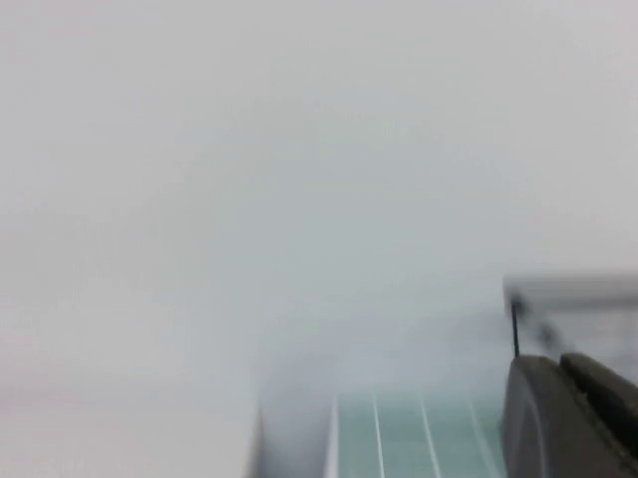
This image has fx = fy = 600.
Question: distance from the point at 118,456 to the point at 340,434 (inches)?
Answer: ~8.4 inches

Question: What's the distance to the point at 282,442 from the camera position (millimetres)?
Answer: ~689 millimetres

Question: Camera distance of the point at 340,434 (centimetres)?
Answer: ~58.4 centimetres

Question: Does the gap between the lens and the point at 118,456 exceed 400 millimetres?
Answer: yes

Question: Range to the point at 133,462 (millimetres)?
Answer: ~571 millimetres

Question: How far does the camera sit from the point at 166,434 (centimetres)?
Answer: ~60.9 centimetres

